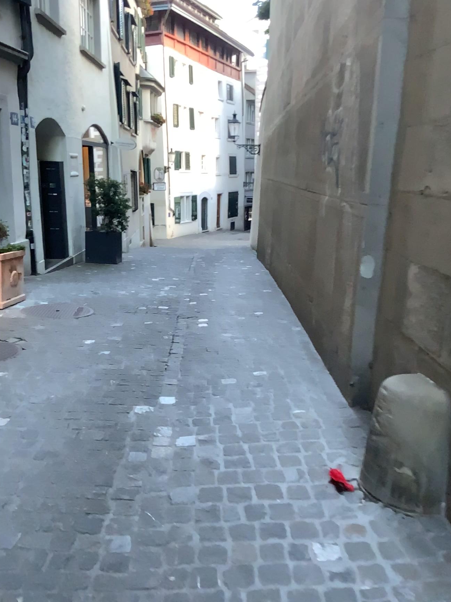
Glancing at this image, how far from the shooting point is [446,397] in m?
2.16

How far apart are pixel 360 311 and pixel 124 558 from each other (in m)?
1.77

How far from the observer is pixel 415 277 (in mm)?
2415

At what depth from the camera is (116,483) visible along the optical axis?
235 cm

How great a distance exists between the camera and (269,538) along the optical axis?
1986mm

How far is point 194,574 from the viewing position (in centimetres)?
181

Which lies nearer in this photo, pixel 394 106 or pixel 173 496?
pixel 173 496

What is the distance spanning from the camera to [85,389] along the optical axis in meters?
3.42

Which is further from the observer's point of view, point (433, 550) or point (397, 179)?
point (397, 179)

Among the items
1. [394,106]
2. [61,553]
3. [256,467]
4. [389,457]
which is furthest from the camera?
[394,106]

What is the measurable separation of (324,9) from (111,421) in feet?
11.6

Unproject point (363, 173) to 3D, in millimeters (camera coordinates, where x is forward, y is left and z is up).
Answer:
(2972, -743, 685)

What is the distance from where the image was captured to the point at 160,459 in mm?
2571

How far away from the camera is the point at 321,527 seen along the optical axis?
80.3 inches

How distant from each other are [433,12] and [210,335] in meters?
3.12

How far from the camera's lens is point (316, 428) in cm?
286

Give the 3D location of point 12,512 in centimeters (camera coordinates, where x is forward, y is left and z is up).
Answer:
(211, 81, -80)

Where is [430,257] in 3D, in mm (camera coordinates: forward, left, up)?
(2308, -859, 184)

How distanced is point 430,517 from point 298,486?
1.73 ft

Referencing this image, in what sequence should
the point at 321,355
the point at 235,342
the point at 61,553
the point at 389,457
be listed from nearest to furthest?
the point at 61,553 → the point at 389,457 → the point at 321,355 → the point at 235,342

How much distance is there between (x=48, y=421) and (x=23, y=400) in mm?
366

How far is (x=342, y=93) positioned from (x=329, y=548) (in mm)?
2598

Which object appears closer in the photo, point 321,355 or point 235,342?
point 321,355
